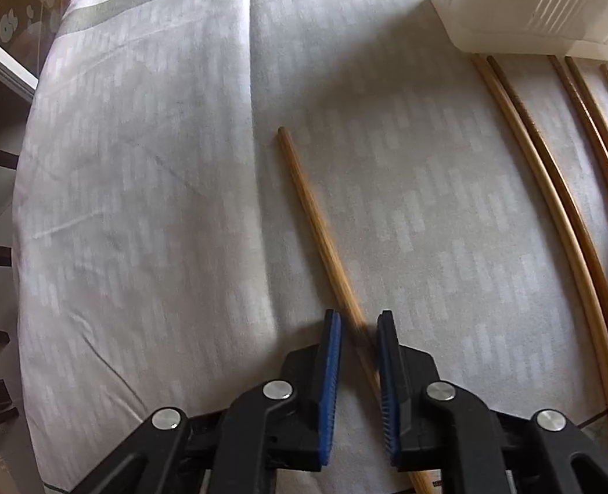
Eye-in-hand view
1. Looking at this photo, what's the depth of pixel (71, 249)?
147 mm
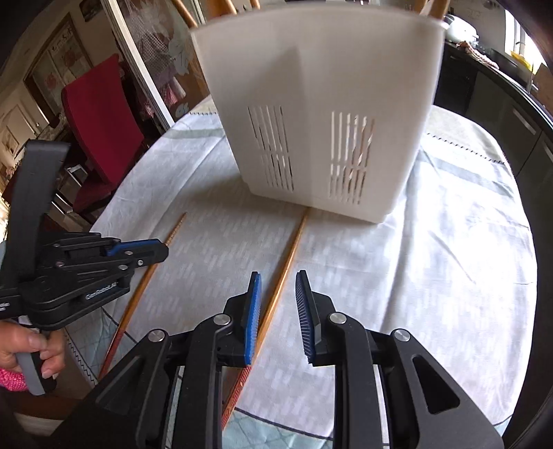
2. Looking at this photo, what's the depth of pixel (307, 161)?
140 mm
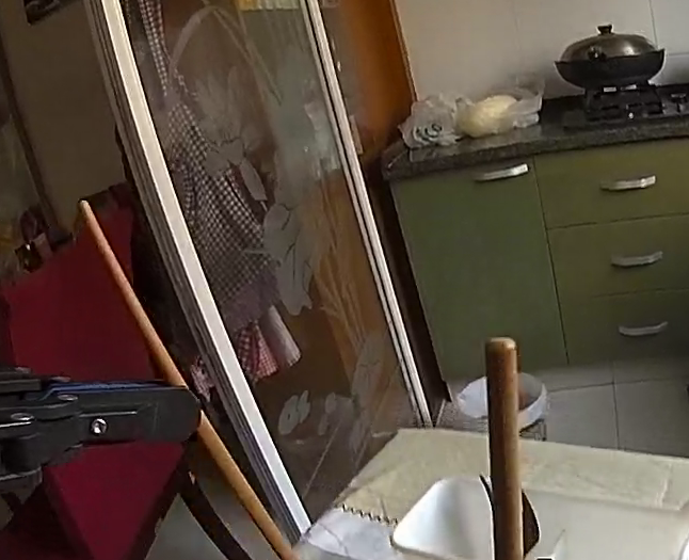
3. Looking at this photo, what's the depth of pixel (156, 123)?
956 mm
